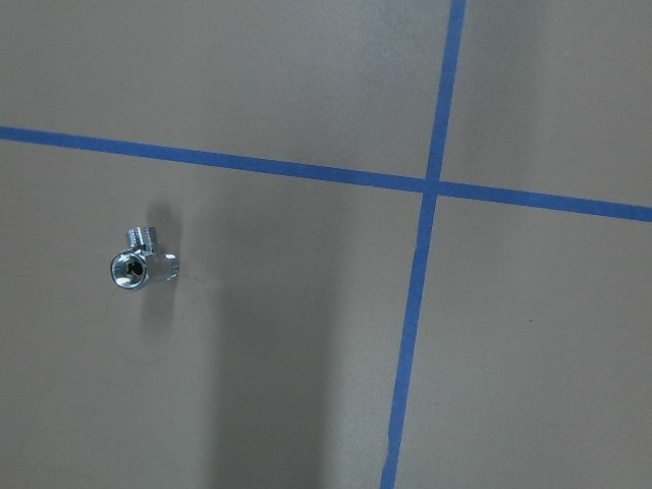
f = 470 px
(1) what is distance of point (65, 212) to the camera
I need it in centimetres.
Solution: ~36.3 cm
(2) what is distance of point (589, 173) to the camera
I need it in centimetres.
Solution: ~32.9 cm
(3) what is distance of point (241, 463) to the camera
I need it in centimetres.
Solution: ~35.4 cm
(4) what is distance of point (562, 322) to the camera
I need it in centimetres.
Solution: ~33.2 cm
